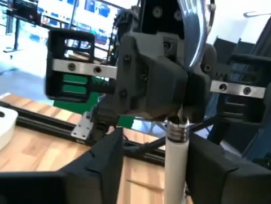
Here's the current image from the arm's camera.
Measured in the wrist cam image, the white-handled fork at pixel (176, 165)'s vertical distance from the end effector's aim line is 0.3 cm down.
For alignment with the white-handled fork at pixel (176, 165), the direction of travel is right.
